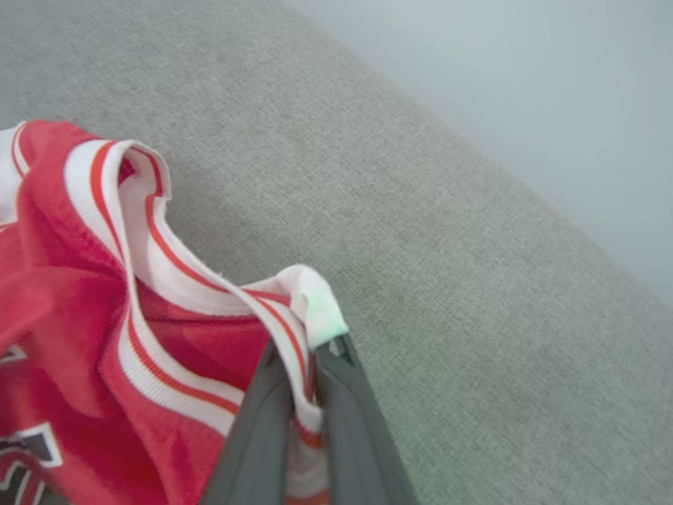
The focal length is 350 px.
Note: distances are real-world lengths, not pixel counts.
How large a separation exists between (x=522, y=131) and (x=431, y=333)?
258 millimetres

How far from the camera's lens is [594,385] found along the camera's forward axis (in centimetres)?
17.7

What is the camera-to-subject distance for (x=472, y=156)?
232mm

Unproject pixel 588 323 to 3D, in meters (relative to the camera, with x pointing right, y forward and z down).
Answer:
(0.133, 0.193, 0.038)

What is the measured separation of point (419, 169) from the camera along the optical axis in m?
0.218

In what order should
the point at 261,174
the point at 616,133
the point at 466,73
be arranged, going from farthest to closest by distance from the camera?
the point at 466,73
the point at 616,133
the point at 261,174

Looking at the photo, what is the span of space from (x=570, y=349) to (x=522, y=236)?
6.6 cm

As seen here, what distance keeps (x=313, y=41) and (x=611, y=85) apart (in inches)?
8.96

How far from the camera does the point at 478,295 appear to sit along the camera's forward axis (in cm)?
18.7

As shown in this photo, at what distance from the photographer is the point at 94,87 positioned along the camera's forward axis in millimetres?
206

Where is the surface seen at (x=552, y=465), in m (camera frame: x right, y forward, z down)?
(0.098, 0.157, 0.096)

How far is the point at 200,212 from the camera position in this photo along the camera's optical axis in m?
0.181

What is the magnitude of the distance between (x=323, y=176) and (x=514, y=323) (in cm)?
12.8

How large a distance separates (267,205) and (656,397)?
0.224 m

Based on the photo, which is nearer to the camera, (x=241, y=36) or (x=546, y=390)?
(x=546, y=390)

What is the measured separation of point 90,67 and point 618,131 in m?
0.391

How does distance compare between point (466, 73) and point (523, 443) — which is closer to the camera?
point (523, 443)

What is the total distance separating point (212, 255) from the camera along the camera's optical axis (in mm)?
172

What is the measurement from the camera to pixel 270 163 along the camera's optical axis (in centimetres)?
20.1

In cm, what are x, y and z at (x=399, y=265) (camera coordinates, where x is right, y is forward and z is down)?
(3.3, 18.7, 0.7)

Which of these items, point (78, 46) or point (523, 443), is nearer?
point (523, 443)

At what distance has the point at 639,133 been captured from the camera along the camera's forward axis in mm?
293

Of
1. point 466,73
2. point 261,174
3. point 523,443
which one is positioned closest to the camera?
point 523,443
